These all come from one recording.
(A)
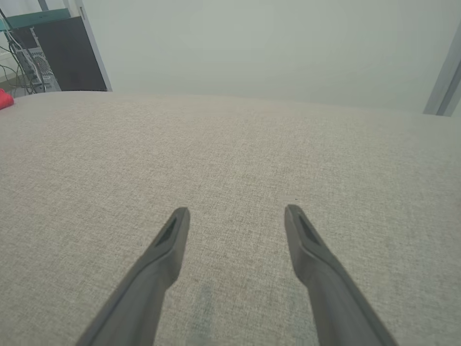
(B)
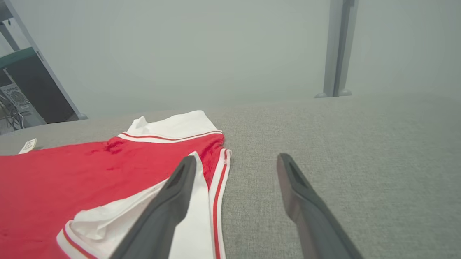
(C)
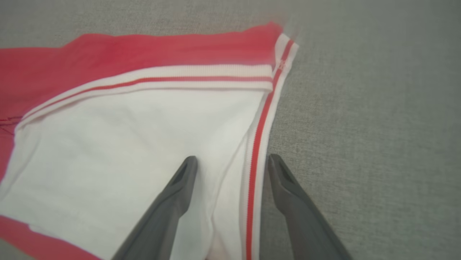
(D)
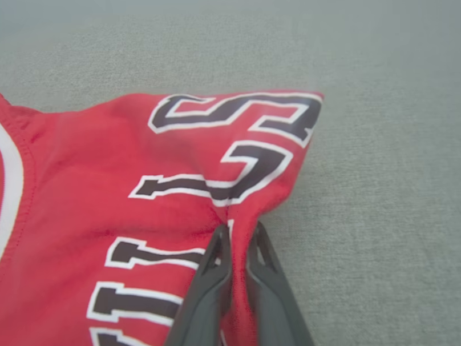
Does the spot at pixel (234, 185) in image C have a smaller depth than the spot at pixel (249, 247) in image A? Yes.
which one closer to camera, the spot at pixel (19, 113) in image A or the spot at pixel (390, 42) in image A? The spot at pixel (19, 113) in image A.
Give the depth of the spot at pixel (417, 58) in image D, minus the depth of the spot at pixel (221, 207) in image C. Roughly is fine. 105 mm.
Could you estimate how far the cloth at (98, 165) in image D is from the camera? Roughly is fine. Approximately 134 mm.
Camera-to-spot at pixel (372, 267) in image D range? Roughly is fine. Approximately 117 mm.
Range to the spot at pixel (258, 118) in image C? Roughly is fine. Approximately 108 mm.
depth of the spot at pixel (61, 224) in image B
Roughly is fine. Approximately 193 mm.
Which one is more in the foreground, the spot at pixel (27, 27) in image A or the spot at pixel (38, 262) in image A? The spot at pixel (38, 262) in image A.
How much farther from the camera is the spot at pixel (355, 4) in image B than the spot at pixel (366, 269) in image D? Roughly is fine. 397 mm.
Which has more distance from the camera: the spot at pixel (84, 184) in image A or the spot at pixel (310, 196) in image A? The spot at pixel (84, 184) in image A.
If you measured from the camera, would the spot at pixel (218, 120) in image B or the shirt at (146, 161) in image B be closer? The shirt at (146, 161) in image B.
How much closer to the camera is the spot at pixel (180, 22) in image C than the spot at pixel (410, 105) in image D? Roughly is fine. 29 mm.
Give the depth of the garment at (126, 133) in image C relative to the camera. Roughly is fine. Approximately 112 mm.
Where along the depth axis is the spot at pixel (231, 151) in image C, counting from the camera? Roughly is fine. Approximately 103 mm.
